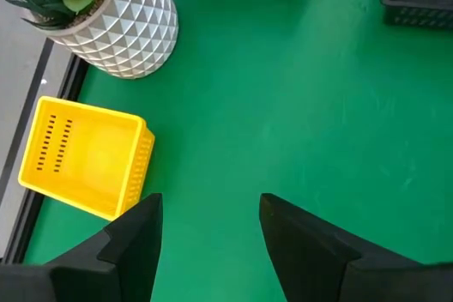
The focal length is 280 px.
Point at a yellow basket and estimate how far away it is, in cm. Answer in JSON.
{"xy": [89, 147], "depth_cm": 37.8}
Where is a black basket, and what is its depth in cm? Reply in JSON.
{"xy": [432, 14], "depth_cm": 24.0}
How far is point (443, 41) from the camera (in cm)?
25.7
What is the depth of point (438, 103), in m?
0.254
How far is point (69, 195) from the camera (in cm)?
32.8
